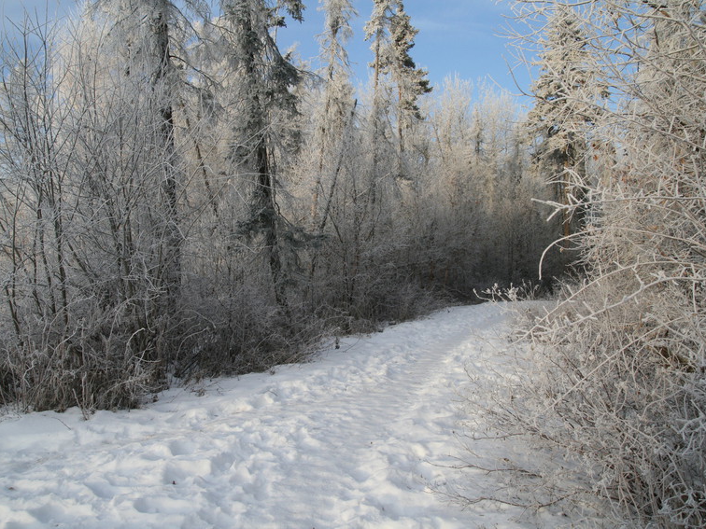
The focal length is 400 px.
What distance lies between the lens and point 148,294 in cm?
565

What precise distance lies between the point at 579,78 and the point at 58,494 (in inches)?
208

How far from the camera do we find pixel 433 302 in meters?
17.4

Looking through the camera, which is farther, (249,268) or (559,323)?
(249,268)

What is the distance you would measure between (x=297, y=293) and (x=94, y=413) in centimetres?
599

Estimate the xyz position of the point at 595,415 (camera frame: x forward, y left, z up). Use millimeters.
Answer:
(2701, -1671, -1042)

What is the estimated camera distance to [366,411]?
517 cm

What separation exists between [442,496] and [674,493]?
1.55 metres

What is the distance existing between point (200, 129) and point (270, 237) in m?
2.87

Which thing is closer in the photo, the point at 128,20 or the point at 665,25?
the point at 665,25

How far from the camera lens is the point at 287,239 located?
28.4 feet

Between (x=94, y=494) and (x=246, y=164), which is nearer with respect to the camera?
(x=94, y=494)

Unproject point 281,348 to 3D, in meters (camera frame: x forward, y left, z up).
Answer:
(7.74, 1.37, -1.62)

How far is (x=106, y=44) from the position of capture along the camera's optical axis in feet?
23.9

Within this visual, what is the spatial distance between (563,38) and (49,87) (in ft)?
18.7

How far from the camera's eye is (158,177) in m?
5.66

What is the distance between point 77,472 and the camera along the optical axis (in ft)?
11.2

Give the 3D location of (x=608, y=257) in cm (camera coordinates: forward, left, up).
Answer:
(464, -303, 8)

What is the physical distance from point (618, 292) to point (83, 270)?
21.3 ft

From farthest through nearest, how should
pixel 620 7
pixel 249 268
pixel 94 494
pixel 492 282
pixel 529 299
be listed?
pixel 492 282
pixel 249 268
pixel 529 299
pixel 94 494
pixel 620 7

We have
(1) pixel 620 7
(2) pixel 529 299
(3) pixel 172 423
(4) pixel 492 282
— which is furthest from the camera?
(4) pixel 492 282

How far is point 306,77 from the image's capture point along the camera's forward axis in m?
9.44

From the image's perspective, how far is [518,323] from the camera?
12.4 ft
